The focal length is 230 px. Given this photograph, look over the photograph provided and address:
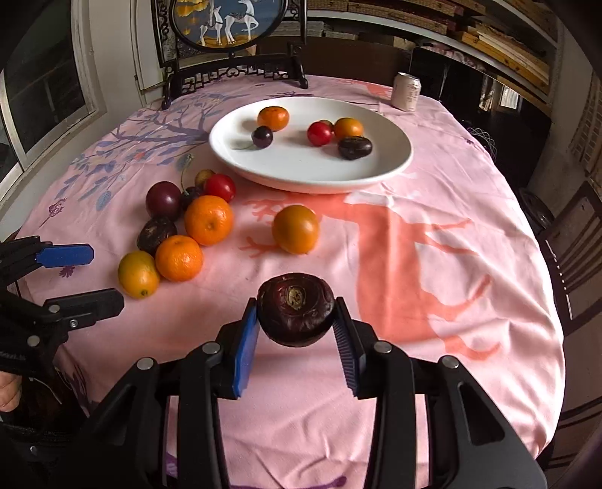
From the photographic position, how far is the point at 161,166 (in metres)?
0.267

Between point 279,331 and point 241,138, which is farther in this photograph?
point 241,138

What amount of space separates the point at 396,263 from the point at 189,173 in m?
0.248

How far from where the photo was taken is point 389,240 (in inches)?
7.53

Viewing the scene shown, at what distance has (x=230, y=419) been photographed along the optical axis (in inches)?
3.91

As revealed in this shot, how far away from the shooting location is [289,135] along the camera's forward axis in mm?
295

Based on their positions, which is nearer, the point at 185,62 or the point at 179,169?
the point at 179,169

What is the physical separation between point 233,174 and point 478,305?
0.914ft

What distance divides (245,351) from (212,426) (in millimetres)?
38

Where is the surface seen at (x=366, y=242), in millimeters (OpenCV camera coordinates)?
(58, -3, 191)

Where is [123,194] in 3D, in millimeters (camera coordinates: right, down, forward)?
(-225, -66, 232)

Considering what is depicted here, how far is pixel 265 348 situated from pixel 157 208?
0.155 meters

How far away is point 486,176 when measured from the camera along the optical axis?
0.265 m

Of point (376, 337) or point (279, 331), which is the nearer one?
point (376, 337)

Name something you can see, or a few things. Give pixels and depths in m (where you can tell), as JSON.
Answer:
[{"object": "dark purple round fruit", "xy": [295, 308], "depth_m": 0.109}, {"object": "drink can", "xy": [406, 91], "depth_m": 0.391}, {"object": "framed deer screen", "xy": [229, 22]}, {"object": "white oval plate", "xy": [294, 161], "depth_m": 0.255}, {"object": "lone orange-yellow fruit", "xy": [295, 229], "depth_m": 0.166}]

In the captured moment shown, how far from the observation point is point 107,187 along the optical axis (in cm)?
24.6

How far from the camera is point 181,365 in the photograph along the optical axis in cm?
6.3

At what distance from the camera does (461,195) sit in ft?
0.765
